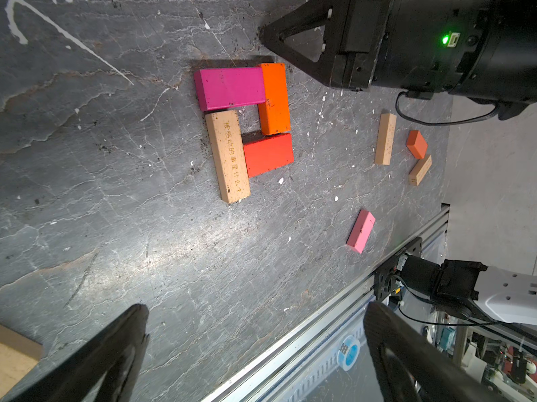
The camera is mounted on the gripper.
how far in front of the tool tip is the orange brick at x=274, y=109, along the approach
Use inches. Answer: approx. 6.6 inches
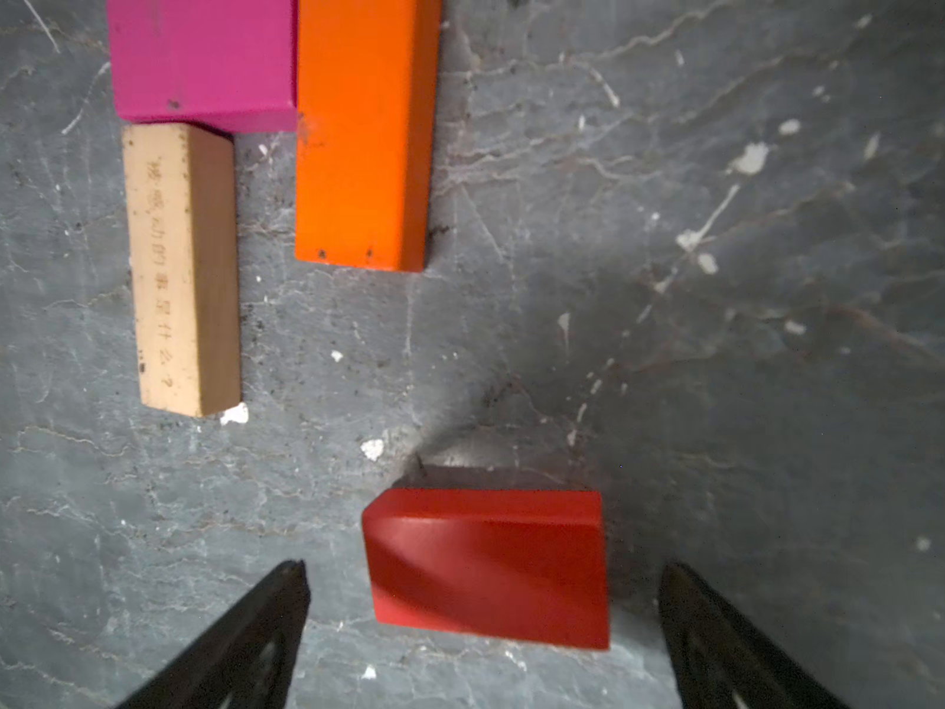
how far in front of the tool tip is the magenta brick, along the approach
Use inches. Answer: approx. 2.2 inches
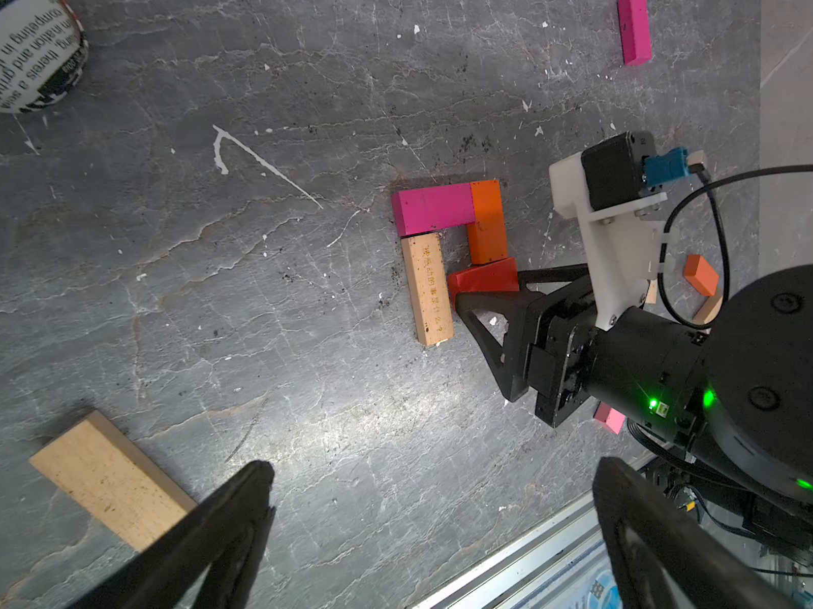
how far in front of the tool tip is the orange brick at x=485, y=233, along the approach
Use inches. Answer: approx. 7.8 inches
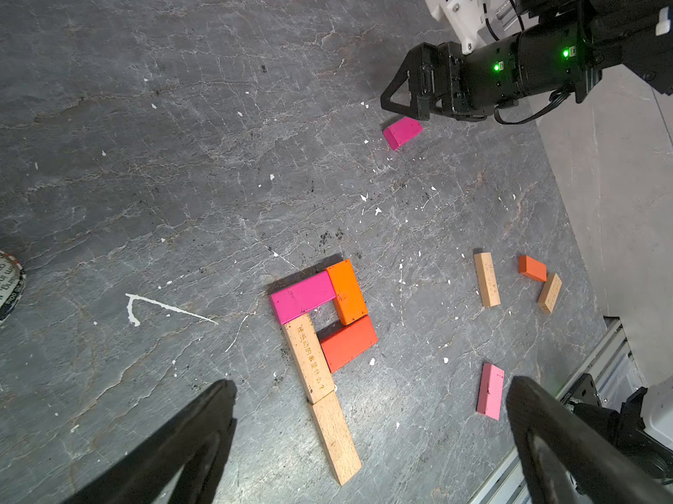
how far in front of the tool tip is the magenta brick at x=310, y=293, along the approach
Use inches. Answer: approx. 6.6 inches
